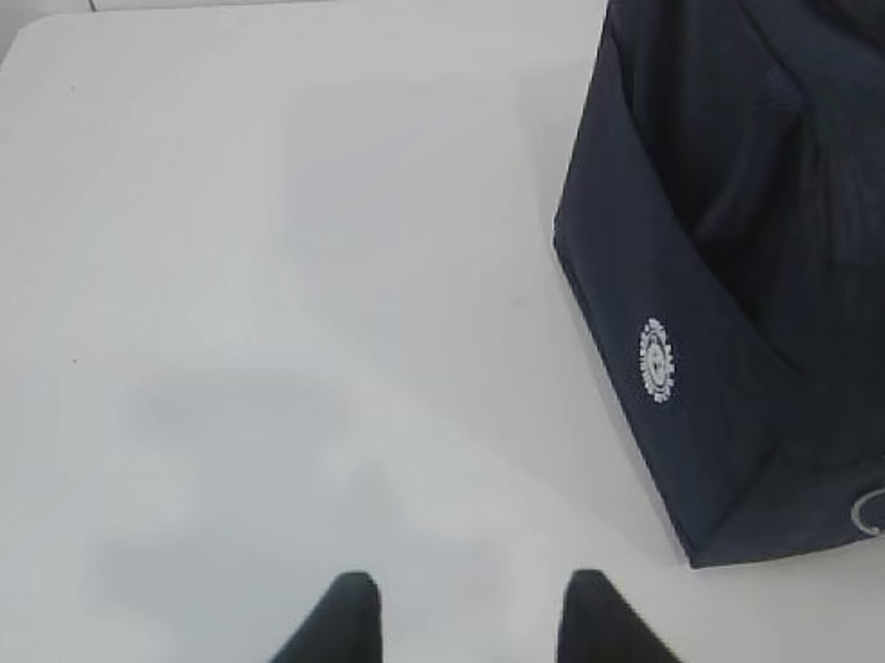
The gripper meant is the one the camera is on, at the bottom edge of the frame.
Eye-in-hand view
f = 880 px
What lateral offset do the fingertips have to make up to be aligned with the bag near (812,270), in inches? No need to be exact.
Something like 4 in to the right.
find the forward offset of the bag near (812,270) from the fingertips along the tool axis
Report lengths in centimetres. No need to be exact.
Something like 14 cm.
